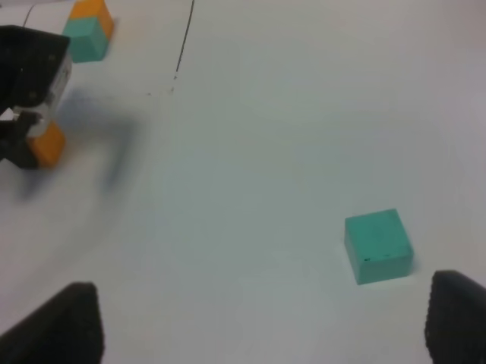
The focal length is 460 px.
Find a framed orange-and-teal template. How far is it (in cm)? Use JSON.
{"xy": [87, 31], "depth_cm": 58.5}
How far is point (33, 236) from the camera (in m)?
0.44
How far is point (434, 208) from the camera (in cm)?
40.0
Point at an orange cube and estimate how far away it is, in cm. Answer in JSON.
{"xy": [48, 145], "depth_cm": 48.7}
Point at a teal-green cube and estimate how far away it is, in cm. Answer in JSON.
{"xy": [377, 246], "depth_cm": 34.9}
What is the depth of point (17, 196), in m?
0.47
